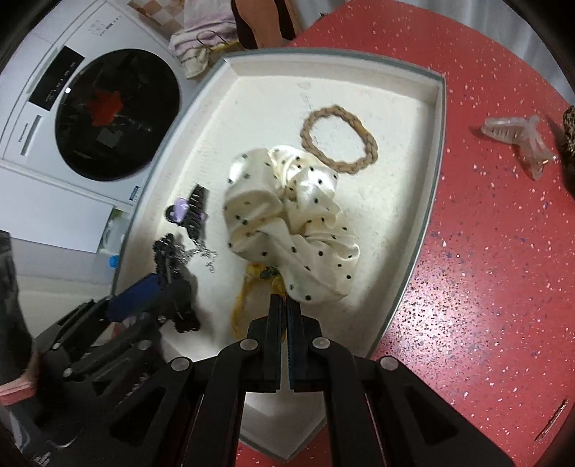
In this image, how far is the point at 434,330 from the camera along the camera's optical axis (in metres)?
0.107

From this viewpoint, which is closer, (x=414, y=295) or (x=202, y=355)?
(x=414, y=295)

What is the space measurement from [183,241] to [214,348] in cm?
9.2

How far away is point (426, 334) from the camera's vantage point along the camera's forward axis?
10.9 cm

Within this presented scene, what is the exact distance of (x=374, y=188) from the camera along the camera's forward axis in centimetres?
13.0

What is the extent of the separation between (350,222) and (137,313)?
0.475ft

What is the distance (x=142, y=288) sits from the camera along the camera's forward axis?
148 millimetres

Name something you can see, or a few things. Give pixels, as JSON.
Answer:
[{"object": "thin hair pin", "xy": [551, 420]}, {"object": "braided tan hair tie", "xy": [339, 139]}, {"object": "yellow flower hair tie", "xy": [248, 286]}, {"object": "red speckled bench", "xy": [485, 269]}, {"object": "washing machine", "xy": [89, 118]}]

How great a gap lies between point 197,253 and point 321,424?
0.152 metres

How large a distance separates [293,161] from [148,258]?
168mm

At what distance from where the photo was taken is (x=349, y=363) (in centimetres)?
6.5

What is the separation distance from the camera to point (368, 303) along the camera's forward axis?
0.122m

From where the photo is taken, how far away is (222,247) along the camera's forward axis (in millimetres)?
160

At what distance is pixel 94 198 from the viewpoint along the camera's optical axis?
23.46 inches

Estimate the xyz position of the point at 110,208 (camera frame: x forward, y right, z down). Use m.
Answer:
(0.683, -0.690, -0.150)

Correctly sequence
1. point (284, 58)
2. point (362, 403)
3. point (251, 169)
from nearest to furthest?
point (362, 403)
point (251, 169)
point (284, 58)

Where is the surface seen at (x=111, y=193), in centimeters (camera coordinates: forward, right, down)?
(65.0, -65.7, -20.1)

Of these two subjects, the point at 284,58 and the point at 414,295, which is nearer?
the point at 414,295
